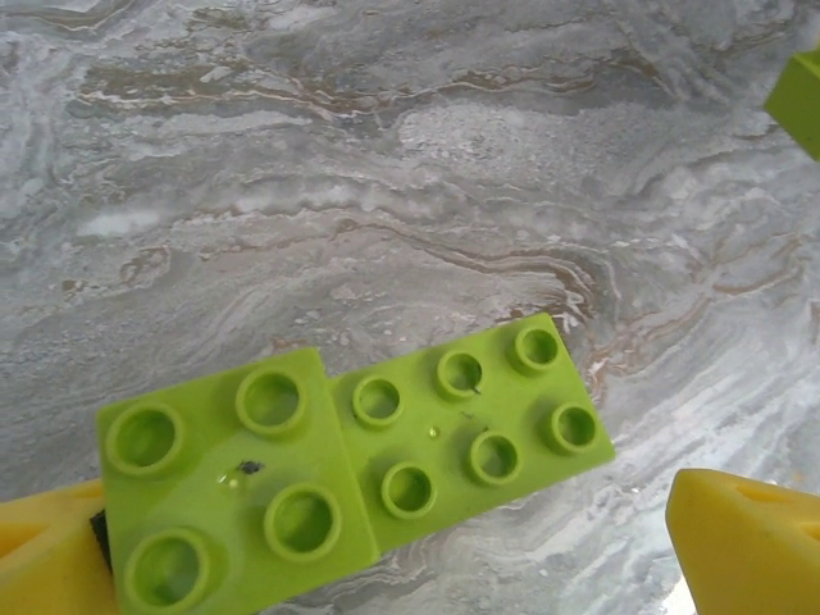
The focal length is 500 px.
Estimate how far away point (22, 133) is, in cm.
23.2
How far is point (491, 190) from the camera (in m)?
0.248
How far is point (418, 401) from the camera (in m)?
0.087
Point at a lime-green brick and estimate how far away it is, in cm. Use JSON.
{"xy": [263, 481], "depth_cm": 6.7}
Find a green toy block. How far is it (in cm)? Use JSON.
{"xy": [465, 426], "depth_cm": 8.7}
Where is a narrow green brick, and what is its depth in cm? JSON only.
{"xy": [235, 509], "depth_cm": 6.5}
